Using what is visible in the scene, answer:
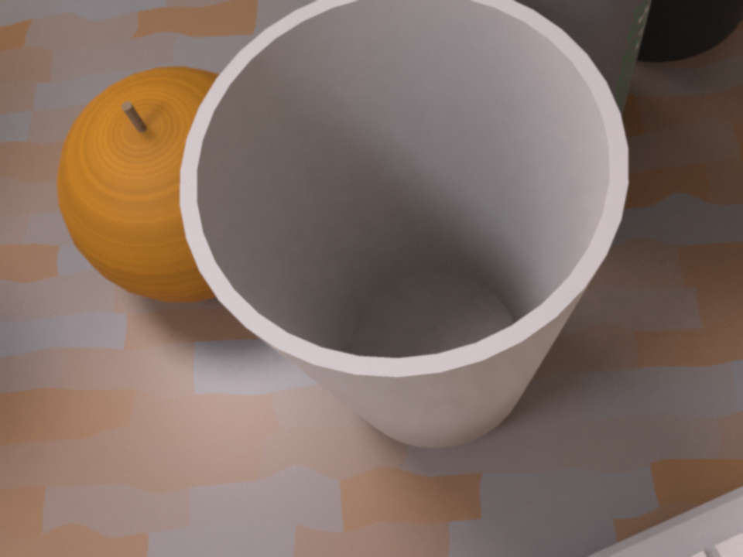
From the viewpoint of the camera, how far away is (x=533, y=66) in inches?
6.50

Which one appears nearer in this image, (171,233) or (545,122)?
(545,122)

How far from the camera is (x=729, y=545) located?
0.208m

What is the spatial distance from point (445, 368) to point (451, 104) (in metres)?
0.074

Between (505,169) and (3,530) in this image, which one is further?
(3,530)

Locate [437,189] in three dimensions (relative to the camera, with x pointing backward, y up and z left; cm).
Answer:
(-21.9, 2.2, -1.6)

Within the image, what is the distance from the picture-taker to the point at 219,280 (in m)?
0.146

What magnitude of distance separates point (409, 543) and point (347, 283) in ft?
0.231

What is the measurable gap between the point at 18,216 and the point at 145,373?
7.2 centimetres

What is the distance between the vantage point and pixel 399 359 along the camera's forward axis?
0.451ft

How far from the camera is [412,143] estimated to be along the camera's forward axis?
0.204 metres

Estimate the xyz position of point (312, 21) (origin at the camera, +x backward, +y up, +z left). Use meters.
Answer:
(-0.165, 0.048, 0.011)

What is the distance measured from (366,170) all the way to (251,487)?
96 mm

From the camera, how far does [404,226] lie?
0.234 meters

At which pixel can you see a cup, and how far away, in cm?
[407, 201], 22.5 cm

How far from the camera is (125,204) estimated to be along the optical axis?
219 millimetres

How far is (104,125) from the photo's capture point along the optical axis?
0.735 ft

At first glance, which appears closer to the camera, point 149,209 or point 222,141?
point 222,141
